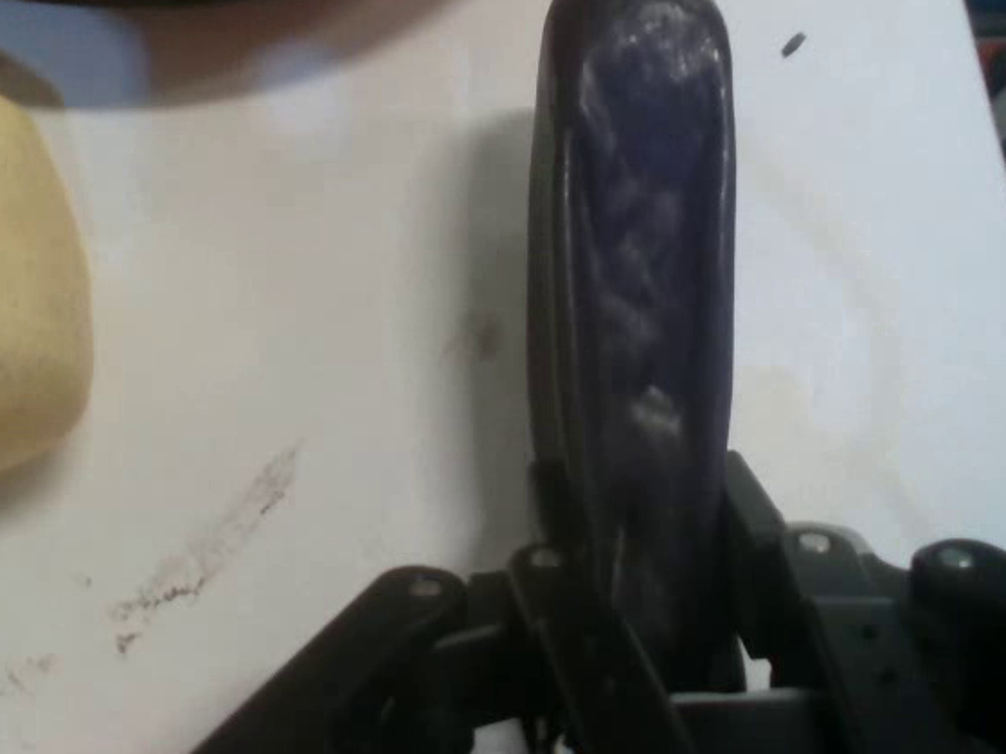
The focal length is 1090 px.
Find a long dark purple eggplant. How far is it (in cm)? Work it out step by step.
Pixel: (632, 164)
Opposite edges: (529, 323), (731, 323)
Size in pixels = 731 - 529 = 202 px
Real size ≈ 3.2 cm
Distance = focal length · real size / size in pixels = 1090 · 3.2 / 202 = 17.3 cm
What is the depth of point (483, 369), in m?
0.232
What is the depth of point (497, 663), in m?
0.132
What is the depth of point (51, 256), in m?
0.176
